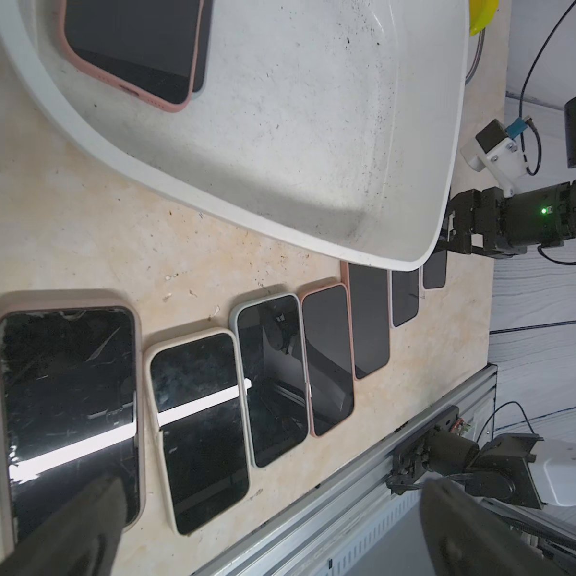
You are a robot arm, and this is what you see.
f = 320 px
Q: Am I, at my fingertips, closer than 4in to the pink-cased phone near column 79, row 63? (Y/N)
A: N.
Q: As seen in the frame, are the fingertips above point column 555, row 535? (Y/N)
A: Y.
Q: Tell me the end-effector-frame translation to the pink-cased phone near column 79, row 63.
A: 4.0in to the left, 4.7in up and 6.1in forward.
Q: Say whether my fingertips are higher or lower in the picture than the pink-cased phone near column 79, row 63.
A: Lower.
